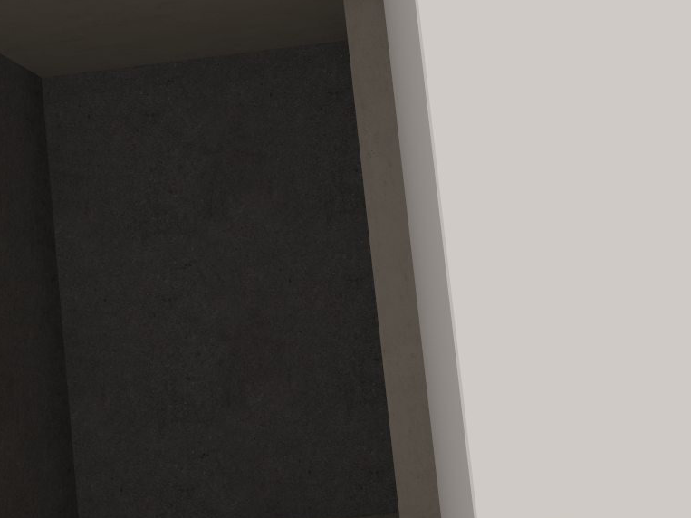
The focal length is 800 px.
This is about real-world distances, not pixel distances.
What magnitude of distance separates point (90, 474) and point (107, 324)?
791mm

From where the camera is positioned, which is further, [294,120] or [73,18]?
[294,120]

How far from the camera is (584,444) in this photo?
0.43m

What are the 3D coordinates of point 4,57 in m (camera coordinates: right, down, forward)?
(-1.68, -0.99, 3.92)

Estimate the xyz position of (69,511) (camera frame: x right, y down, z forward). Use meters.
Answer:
(-1.42, 1.30, 4.16)

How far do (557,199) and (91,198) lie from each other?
417 cm

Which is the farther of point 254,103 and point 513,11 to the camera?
point 254,103

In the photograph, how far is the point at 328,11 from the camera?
3787mm

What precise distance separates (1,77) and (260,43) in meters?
1.29

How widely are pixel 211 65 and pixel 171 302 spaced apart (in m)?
1.29

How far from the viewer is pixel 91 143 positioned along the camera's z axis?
4325 mm

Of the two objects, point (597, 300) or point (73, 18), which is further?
point (73, 18)

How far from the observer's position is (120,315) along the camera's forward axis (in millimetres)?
4287

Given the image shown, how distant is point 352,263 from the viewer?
4227 mm

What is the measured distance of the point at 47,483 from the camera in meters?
3.95

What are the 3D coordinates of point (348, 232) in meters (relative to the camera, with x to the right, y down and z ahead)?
(0.01, -0.14, 4.23)

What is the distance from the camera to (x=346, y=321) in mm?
4222

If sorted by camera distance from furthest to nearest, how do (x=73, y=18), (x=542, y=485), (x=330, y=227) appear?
1. (x=330, y=227)
2. (x=73, y=18)
3. (x=542, y=485)

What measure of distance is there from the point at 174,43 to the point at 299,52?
0.67 metres

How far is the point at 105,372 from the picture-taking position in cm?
429

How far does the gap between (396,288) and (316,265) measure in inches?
35.6

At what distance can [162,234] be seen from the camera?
169 inches

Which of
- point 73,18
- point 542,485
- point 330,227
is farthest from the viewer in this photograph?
point 330,227
